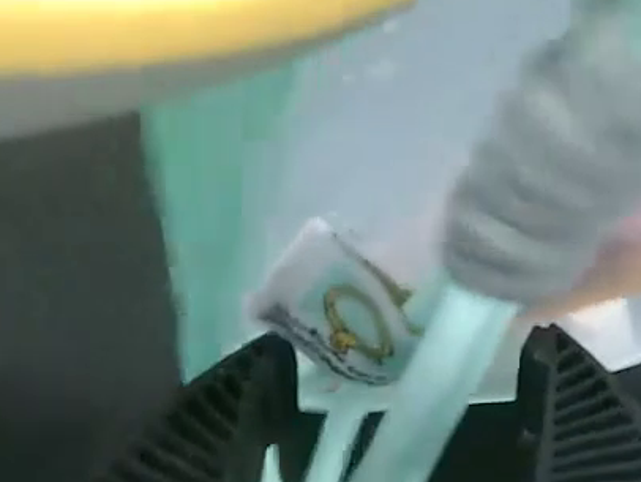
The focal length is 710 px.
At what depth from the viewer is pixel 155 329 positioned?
9.22 inches

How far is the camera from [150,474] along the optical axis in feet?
0.306

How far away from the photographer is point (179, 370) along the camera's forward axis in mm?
228

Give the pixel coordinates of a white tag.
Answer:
(335, 307)

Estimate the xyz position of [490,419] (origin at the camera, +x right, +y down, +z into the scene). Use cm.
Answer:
(5.6, 5.9, 22.8)

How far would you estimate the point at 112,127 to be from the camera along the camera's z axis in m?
0.265

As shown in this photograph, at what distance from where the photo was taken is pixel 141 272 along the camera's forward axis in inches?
9.54

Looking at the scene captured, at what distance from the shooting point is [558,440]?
9.6 cm

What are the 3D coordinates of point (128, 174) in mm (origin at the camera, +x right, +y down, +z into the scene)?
(-67, -23, 258)

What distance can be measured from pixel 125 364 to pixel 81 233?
0.049m

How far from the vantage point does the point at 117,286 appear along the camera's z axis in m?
0.239

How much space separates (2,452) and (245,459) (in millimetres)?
140

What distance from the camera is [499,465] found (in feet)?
0.732

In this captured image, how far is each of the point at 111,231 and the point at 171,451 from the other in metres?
0.161
